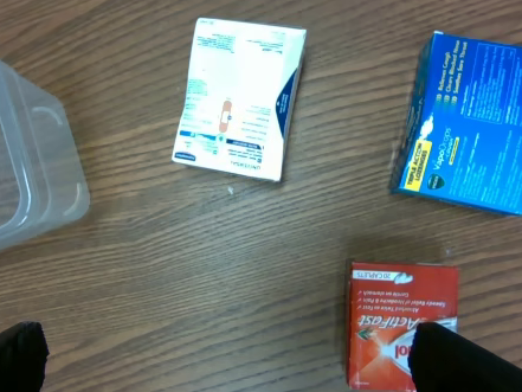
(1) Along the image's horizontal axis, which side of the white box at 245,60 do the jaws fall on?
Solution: left
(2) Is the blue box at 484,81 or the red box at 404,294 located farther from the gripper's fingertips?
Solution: the blue box
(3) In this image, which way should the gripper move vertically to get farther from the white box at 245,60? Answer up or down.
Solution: down
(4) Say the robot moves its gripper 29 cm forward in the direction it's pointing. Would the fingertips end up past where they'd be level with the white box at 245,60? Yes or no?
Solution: yes
